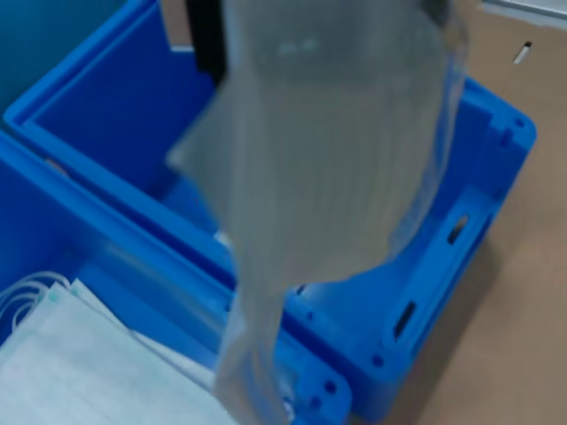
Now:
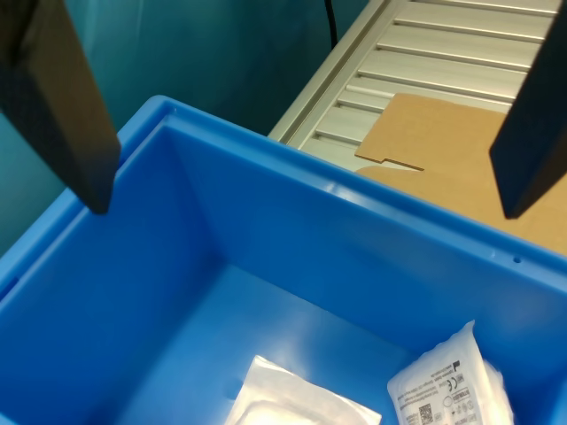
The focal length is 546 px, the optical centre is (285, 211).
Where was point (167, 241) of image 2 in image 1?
[185, 87]
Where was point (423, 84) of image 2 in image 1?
out of view
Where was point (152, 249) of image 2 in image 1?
[173, 90]
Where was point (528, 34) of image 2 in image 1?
out of view
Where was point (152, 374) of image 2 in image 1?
[170, 195]
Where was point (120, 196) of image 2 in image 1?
[147, 34]
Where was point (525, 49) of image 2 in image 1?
out of view
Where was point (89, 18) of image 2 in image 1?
out of view
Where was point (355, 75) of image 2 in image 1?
out of view
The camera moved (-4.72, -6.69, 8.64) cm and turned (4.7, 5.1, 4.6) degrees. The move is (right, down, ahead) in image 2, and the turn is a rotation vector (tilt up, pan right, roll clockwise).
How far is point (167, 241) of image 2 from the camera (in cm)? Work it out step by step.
Same point in image 1: (185, 87)
Lens distortion: small
Corrected for the turn = (185, 87) rotated by (-4.7, -5.1, -4.6) degrees = (128, 142)
Disparity in y = 142 − 241 = -99 px
Pixels from centre = 142 − 211 = -69 px
Depth = (focal length × move down − pixels from centre × move ahead) ÷ disparity = (546 × (-6.69) − (-69) × 8.64) ÷ (-99) = (-3652.74 − (-596.16)) ÷ (-99) = -3056.58 ÷ (-99) = 30.9 cm
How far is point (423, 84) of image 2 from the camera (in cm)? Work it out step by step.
Same point in image 1: out of view, so can't triangulate
Estimated depth ≈ 46.0 cm
